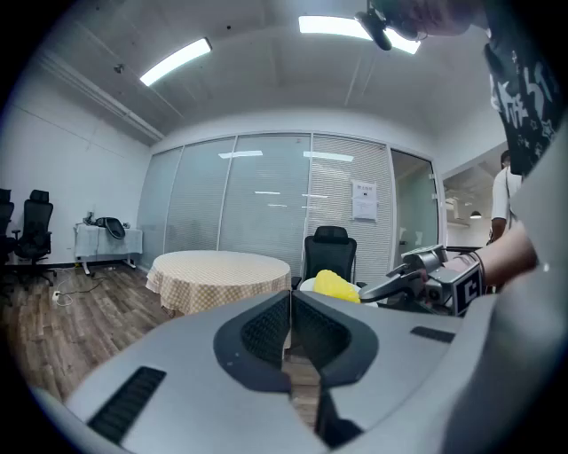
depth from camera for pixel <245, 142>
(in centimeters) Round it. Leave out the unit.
154

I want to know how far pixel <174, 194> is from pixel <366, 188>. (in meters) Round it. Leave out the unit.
2.59

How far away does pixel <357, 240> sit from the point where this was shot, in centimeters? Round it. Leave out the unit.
136

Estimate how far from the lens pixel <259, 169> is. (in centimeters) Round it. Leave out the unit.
151

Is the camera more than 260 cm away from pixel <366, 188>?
no

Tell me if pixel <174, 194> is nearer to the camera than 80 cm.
no

